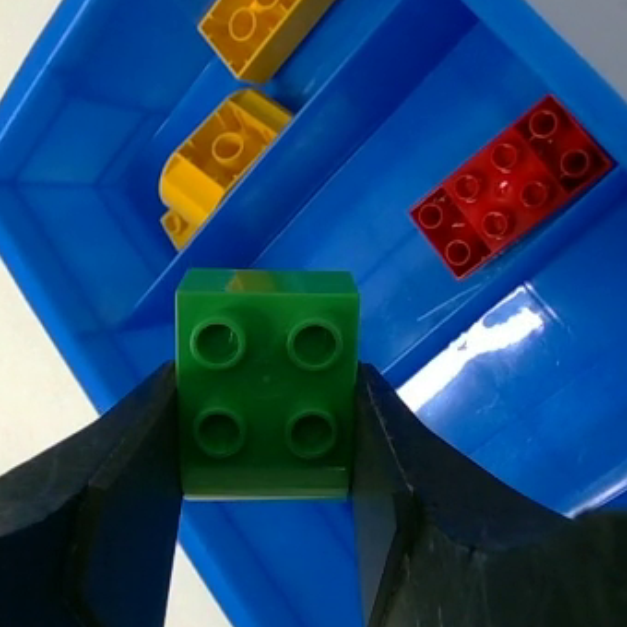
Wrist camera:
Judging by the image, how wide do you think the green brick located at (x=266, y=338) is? 0.031 m
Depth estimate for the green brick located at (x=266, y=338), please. 0.125 m
